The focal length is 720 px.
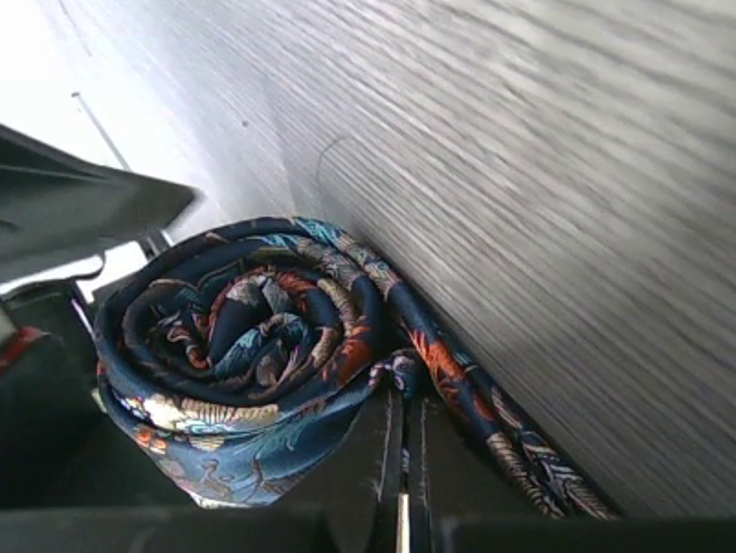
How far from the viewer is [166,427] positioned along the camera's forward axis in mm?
136

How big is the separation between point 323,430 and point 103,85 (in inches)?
16.93

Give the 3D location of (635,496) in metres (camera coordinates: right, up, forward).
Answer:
(0.038, -0.031, 0.098)

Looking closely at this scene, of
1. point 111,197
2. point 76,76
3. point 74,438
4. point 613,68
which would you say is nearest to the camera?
point 613,68

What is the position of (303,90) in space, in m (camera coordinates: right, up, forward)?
(-0.013, 0.037, 0.148)

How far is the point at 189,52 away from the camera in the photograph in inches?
8.75

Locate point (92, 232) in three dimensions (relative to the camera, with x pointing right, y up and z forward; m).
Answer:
(-0.055, 0.009, 0.148)

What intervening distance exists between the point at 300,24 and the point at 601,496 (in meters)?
0.096

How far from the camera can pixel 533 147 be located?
85mm

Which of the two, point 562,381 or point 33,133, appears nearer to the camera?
point 562,381

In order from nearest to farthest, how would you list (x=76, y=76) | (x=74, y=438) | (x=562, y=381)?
(x=562, y=381)
(x=74, y=438)
(x=76, y=76)

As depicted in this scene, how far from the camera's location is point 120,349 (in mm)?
144

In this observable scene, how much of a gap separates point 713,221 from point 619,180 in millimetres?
12

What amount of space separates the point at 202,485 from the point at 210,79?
0.122m

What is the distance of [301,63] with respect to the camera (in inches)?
5.54

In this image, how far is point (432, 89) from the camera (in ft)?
0.328

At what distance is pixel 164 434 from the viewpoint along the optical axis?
0.138 m

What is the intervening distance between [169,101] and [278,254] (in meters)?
0.162

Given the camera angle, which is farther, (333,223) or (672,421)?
(333,223)

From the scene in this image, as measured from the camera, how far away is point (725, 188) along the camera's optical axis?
0.200ft

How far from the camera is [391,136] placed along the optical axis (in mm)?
119

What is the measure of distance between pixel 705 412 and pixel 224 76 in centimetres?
15.9

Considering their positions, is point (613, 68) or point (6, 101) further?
point (6, 101)
